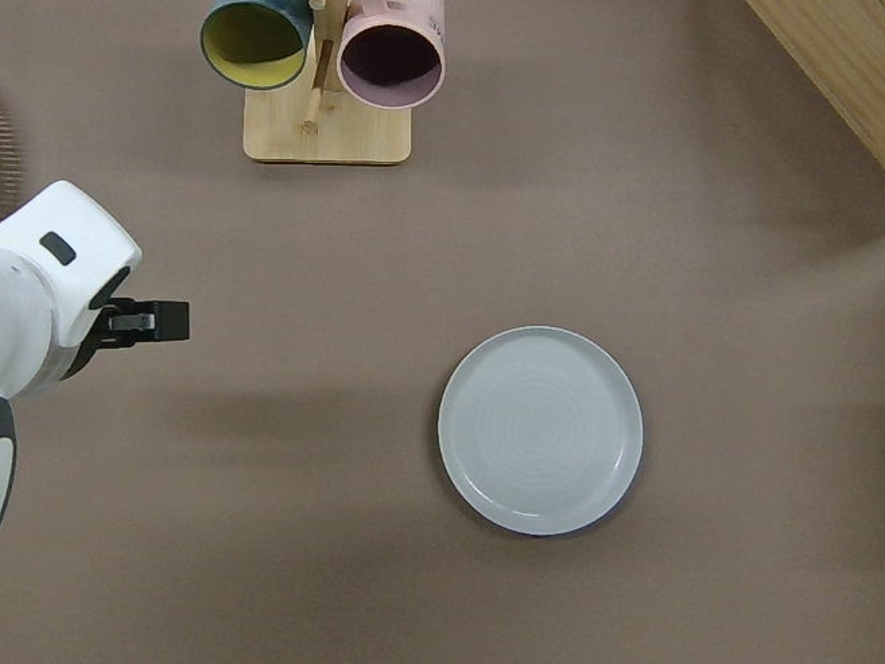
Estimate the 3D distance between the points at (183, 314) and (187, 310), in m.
0.004
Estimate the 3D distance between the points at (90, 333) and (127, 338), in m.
0.075
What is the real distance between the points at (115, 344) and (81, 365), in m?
0.054
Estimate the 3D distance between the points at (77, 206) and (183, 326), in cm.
15.6
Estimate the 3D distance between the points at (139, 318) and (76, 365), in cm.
5.5
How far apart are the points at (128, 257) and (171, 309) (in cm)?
11.1
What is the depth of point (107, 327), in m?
0.594
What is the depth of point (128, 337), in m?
0.640
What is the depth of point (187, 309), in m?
0.655
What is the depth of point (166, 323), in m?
0.615
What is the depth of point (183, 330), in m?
0.643
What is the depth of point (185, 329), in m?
0.647
